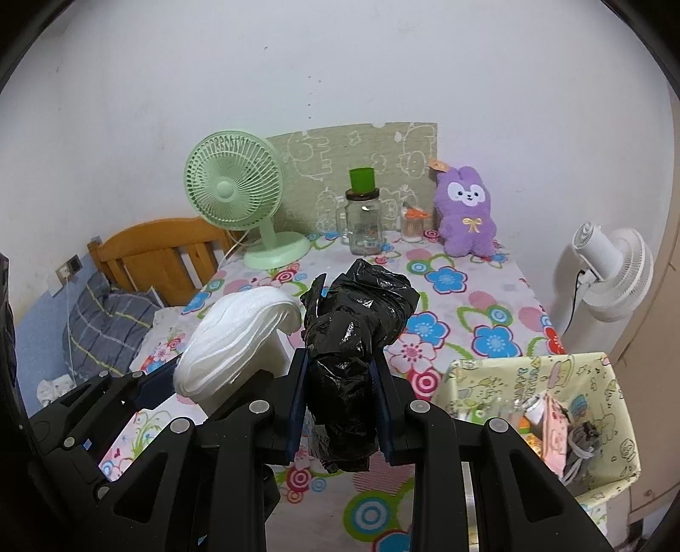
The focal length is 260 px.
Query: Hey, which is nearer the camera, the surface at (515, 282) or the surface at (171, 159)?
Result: surface at (515, 282)
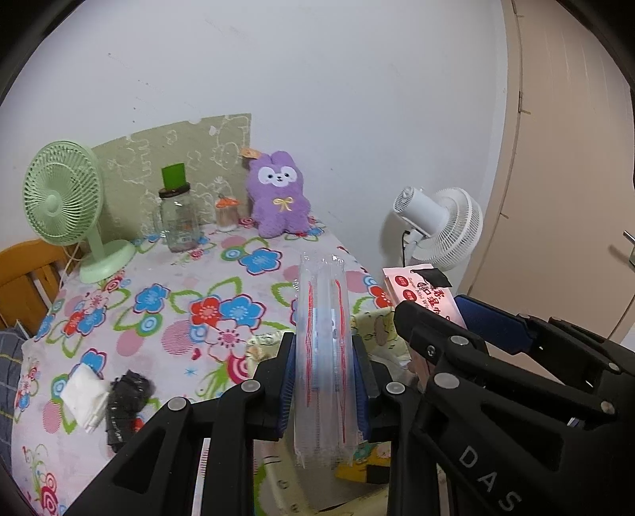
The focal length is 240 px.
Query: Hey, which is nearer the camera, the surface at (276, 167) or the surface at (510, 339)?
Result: surface at (510, 339)
